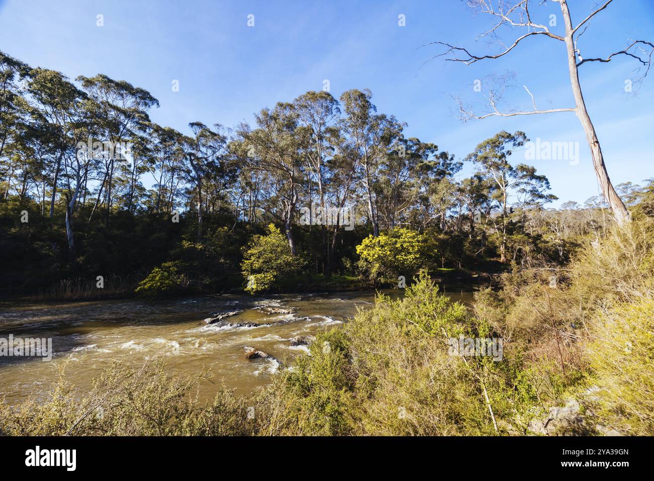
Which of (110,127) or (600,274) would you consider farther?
(110,127)

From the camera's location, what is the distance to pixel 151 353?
770cm

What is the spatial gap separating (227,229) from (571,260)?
25593mm

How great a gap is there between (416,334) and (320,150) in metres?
22.6

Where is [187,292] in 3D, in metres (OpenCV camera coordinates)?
(-10.14, 3.75, 18.39)

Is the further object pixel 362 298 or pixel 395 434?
pixel 362 298

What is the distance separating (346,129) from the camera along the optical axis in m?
24.1

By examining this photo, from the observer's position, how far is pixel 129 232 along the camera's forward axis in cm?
2286

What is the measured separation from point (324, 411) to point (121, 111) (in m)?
28.6

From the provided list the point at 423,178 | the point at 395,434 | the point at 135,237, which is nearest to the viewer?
the point at 395,434

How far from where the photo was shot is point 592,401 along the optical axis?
2.74m

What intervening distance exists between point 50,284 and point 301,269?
1696 cm

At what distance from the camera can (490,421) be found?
301cm

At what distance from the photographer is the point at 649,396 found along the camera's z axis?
89.5 inches

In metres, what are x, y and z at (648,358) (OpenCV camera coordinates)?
(3.16, 1.16, 2.49)

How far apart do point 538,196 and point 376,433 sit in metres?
38.5

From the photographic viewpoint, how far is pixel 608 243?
17.2 ft

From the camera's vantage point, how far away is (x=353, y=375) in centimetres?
479

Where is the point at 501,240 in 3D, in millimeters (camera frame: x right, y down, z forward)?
(18650, 27, 27078)

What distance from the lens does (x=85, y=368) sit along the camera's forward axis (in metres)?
6.61

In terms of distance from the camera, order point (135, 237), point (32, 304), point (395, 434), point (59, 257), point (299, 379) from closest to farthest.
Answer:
point (395, 434) → point (299, 379) → point (32, 304) → point (59, 257) → point (135, 237)

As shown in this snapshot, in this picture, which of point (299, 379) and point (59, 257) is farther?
point (59, 257)

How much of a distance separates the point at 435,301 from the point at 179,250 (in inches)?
830
